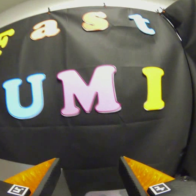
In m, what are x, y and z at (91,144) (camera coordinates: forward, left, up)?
(0.689, 0.036, -0.313)

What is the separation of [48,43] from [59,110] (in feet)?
1.800

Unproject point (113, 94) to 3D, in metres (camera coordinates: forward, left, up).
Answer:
(0.711, -0.089, 0.023)

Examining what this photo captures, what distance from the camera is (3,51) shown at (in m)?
0.751

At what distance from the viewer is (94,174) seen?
0.669 metres

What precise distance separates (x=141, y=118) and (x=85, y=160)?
1.502 ft

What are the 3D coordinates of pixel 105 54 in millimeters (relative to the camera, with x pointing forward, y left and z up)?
(736, -48, 311)

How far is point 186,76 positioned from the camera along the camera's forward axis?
73.4 centimetres

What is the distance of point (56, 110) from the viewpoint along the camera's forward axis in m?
0.708

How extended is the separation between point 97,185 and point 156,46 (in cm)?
120.4

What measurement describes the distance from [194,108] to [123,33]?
0.792 metres

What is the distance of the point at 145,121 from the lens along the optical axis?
0.703 m

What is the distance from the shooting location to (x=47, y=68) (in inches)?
28.73

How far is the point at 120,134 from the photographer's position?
2.277ft

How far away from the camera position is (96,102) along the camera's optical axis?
2.328 feet

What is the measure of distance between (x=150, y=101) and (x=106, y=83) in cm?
29.3

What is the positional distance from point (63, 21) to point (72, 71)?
0.514 m

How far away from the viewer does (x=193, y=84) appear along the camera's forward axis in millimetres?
718
